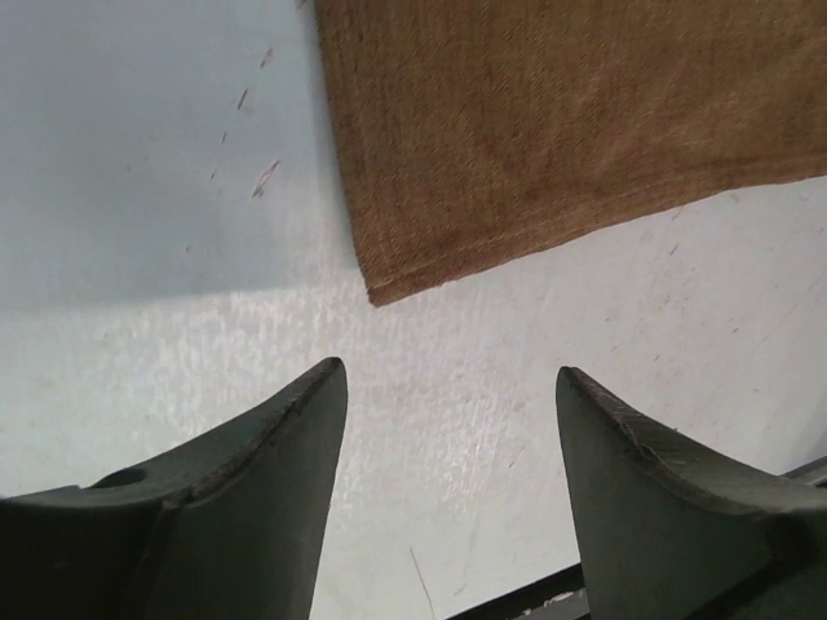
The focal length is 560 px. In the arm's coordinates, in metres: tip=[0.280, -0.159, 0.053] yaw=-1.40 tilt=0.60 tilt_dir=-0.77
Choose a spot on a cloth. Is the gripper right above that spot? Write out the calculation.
Cloth: pixel (542, 119)
Spot straight below the gripper: (383, 304)
Error right in the picture ≈ 0.054 m
Error up in the picture ≈ 0.055 m
Picture right, in the arm's axes = (cos(yaw), sin(yaw)) = (cos(-1.40), sin(-1.40)) = (0.170, -0.985)
Picture up, in the arm's axes = (-sin(yaw), cos(yaw)) = (0.985, 0.170)
Move = error right × picture right + error up × picture up = 0.054 × (0.170, -0.985) + 0.055 × (0.985, 0.170) = (0.063, -0.044) m
Goal = tip + move = (0.280, -0.159) + (0.063, -0.044) = (0.343, -0.203) m
Distance to move = √(0.063² + (-0.044)²) = 0.077 m
Lined up (within 0.02 m)? 0.077 ≥ 0.02, so no
